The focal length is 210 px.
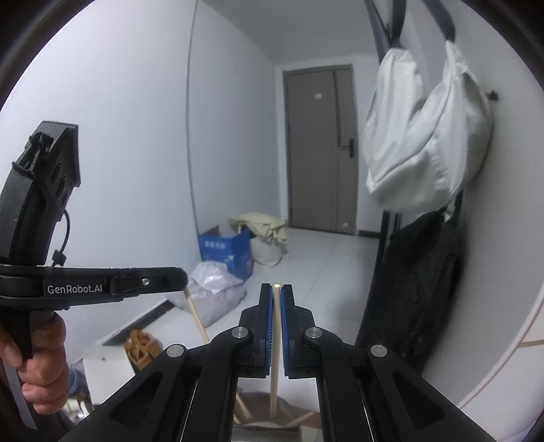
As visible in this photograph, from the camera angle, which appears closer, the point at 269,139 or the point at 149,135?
the point at 149,135

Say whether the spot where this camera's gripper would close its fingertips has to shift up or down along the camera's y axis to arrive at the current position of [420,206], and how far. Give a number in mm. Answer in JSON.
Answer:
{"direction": "up", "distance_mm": 74}

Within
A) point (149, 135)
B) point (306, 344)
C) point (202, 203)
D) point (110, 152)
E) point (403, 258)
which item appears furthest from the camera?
point (202, 203)

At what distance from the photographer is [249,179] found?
1.877 metres

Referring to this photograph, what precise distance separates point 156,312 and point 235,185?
1.171m

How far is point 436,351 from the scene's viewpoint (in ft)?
0.904

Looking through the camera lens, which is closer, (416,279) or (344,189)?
(416,279)

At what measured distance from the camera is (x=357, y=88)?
1.723 meters

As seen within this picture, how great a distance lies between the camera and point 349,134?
196.8 cm

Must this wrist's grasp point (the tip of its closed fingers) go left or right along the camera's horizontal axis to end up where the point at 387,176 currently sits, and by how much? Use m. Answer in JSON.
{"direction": "right", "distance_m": 0.151}

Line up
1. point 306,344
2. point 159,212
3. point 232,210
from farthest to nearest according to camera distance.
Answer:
point 232,210, point 159,212, point 306,344

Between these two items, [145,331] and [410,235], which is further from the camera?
[145,331]

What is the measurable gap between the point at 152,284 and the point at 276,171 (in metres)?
2.347

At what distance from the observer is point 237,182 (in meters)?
1.722

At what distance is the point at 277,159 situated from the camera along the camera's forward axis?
231.3 cm

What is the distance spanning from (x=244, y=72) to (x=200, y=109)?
76.0 cm

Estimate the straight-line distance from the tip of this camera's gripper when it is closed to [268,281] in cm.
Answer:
141.4

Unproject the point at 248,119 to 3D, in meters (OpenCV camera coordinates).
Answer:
(-0.258, -1.066, 1.712)

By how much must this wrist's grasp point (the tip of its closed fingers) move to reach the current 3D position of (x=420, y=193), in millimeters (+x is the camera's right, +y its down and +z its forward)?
(178, -87, 82)

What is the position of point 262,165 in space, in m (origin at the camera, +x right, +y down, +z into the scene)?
(-0.143, -0.714, 2.048)

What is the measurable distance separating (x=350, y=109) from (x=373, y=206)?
110.9 cm

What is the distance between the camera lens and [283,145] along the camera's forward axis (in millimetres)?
2278

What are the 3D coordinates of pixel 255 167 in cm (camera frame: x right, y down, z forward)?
(-20.6, -65.2, 192.8)

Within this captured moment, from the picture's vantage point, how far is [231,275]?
1.302 meters

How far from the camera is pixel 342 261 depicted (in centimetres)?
174.8

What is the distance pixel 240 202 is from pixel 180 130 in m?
0.849

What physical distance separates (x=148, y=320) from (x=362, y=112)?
261.4cm
